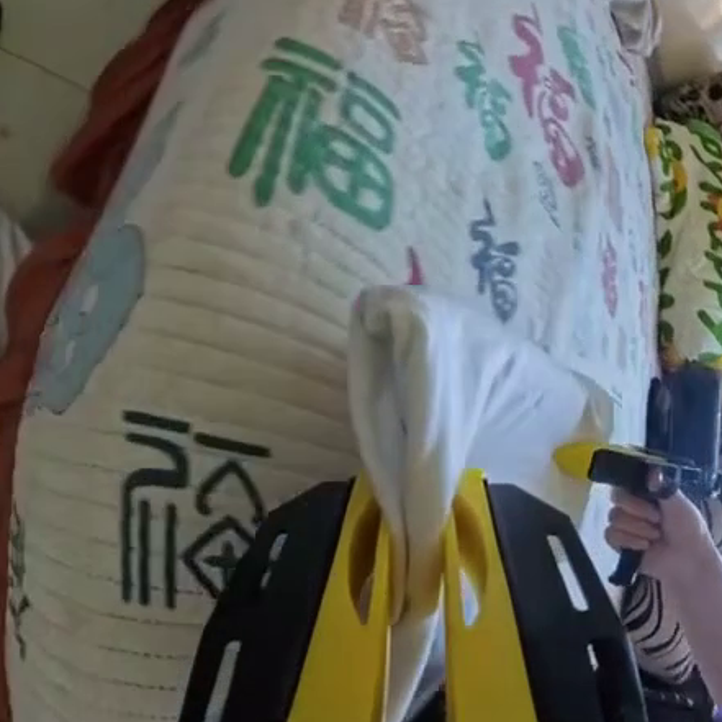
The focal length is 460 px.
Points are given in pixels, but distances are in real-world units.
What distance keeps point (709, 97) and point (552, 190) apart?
70.32 inches

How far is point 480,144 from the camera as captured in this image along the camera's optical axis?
0.331m

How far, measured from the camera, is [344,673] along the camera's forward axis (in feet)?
0.204

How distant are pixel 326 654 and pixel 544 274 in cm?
41.0

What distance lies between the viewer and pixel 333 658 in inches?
2.56

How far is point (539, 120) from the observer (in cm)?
44.4

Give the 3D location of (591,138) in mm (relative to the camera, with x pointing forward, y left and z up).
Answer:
(590, -321, 342)

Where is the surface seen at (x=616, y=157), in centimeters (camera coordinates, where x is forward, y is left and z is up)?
(76.7, -46.9, 41.3)

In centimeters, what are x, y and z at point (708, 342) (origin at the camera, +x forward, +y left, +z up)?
(120.9, -109.2, 10.9)

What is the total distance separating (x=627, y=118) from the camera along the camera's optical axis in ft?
3.049

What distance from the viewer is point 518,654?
0.202 feet

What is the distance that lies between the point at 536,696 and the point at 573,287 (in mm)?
495

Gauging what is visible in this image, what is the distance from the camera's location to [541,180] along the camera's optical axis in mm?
422

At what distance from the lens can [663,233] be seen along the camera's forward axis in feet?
4.151

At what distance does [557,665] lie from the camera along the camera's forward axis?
58 millimetres

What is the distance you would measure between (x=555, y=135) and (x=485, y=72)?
0.573 ft

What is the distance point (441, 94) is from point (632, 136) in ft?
3.205
